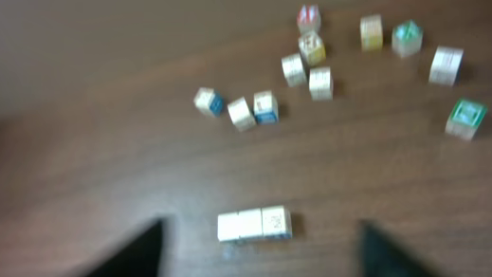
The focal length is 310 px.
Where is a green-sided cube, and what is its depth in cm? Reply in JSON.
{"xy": [468, 112], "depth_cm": 35.1}
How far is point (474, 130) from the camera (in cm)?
34.6
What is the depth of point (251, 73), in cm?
54.4
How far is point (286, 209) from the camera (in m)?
0.404
